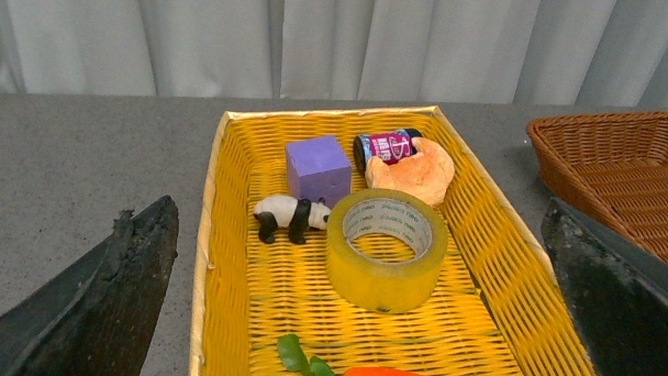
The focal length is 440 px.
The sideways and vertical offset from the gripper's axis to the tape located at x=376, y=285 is 40mm right and 225mm down.
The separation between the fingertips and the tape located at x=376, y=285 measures 285mm.
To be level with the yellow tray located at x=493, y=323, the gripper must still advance 164mm.
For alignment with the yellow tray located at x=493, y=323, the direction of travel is right.
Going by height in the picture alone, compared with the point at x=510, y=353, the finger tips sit higher.
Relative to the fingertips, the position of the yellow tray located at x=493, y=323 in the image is lower.
